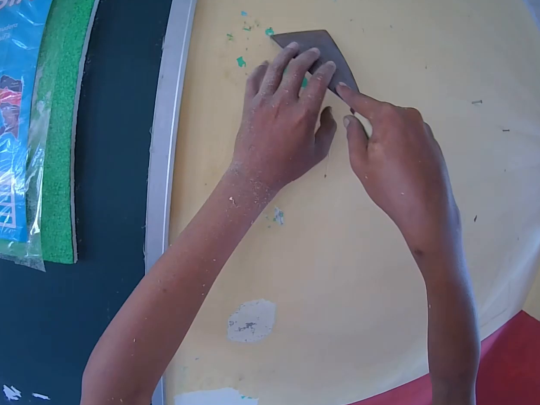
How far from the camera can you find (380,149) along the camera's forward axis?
6.72 inches

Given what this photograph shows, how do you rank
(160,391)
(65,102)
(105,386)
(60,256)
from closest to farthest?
(105,386) → (65,102) → (60,256) → (160,391)

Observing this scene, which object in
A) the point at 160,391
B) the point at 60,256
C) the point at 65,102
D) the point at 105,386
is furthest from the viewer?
the point at 160,391

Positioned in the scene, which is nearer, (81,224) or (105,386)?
(105,386)

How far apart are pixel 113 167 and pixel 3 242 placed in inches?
6.41

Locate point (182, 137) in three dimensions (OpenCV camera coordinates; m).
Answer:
(-0.087, -0.068, 0.258)

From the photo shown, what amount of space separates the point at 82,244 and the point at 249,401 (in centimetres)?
41.2

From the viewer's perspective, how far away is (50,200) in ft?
0.667

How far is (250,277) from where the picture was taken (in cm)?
32.4

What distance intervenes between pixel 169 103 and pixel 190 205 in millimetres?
111

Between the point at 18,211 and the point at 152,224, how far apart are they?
0.155 meters

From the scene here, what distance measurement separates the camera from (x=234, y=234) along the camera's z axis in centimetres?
23.4

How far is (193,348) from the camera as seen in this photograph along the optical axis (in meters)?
0.331

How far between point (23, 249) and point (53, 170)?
0.324ft

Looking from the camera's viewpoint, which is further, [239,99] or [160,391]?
[160,391]

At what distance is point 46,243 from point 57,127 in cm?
12.9

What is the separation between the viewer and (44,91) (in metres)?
0.175

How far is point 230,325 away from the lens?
337 mm

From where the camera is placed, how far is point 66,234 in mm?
217

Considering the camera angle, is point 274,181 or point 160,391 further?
point 160,391

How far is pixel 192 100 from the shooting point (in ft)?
0.822

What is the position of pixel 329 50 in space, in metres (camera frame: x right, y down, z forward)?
(0.072, -0.165, 0.254)

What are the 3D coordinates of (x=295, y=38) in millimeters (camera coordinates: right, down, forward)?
(36, -182, 256)
